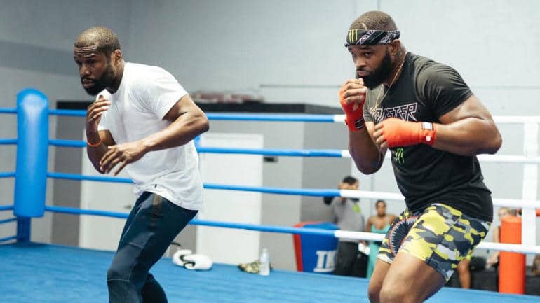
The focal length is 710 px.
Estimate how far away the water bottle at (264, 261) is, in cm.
452.7
